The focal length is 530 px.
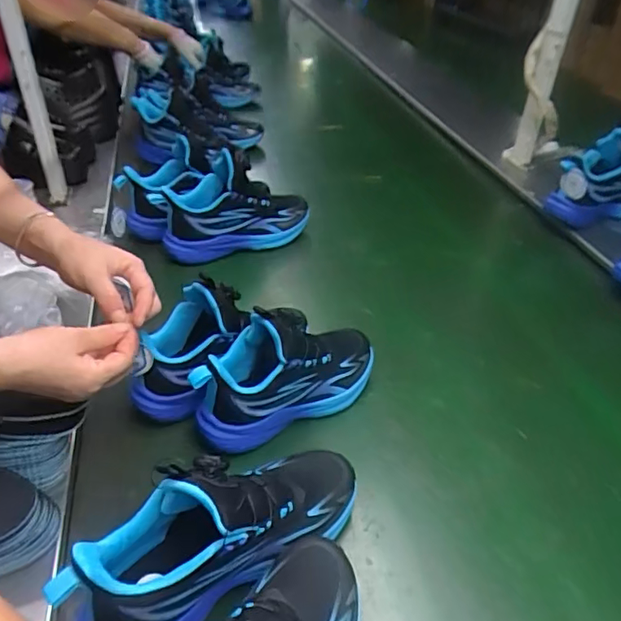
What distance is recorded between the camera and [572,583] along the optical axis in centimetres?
47.3

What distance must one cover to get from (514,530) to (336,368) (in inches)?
9.52

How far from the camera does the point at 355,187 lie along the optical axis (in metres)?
1.25

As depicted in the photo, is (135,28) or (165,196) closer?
(165,196)

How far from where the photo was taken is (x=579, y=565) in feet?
1.59

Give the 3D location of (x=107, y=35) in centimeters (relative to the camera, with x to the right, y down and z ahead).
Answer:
(-49.0, -66.2, 128.5)

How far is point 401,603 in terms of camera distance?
1.507ft

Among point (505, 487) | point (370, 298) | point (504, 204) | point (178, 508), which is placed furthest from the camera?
point (504, 204)

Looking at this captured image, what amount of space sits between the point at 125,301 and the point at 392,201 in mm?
856

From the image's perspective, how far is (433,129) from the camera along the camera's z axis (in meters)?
1.10

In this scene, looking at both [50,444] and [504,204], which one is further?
[504,204]

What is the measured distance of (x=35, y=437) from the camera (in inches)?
18.51

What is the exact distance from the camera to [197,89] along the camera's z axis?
116.9 cm

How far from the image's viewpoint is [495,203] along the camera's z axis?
115.6 cm

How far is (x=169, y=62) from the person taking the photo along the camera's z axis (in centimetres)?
126.3

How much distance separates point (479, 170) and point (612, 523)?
0.79 meters

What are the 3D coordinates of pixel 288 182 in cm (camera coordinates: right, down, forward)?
(-5.2, -29.7, 124.1)

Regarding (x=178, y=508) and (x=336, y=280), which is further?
(x=336, y=280)

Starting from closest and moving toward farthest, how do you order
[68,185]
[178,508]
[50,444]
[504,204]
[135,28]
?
[178,508] < [50,444] < [68,185] < [504,204] < [135,28]

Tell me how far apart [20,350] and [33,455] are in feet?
0.39

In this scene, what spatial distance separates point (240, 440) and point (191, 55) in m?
1.17

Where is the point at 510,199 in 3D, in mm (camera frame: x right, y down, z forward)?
(422, -235, 1126)

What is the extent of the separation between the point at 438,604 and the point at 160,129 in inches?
37.44
